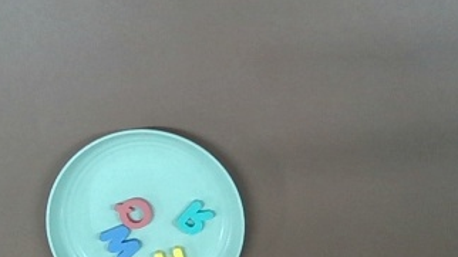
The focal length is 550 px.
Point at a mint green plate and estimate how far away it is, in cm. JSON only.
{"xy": [158, 166], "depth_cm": 56.2}
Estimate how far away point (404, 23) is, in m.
0.535
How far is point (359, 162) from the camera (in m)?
0.566
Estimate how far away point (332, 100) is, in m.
0.552
